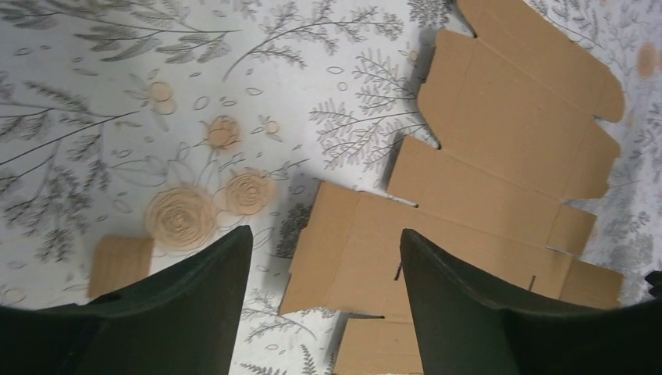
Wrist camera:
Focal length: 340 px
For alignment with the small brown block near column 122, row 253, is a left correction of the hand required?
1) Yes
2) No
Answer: 1)
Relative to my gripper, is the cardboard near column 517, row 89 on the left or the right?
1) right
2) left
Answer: 1)
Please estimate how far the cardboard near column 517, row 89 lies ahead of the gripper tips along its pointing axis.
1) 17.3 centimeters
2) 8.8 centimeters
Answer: 1)
